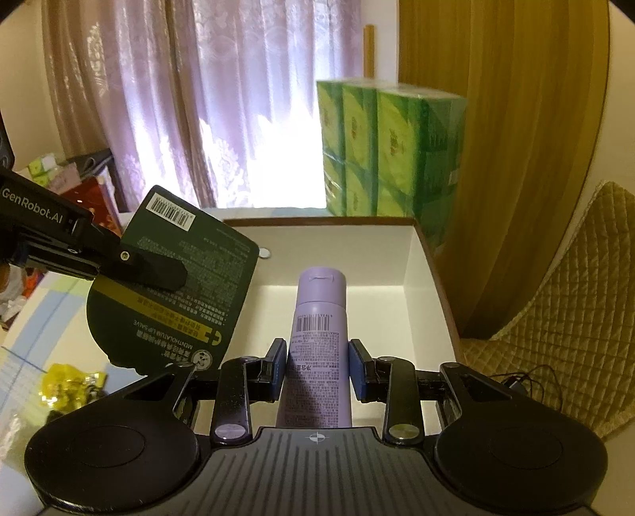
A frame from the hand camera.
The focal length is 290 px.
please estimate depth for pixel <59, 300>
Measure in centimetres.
39.9 centimetres.
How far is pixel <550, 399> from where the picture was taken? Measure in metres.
0.443 metres.
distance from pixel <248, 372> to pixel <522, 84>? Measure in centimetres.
59.3 centimetres.
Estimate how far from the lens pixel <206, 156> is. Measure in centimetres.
121.4 centimetres.
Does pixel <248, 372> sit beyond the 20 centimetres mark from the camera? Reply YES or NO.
NO.
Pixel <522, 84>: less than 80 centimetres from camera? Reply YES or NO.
YES.
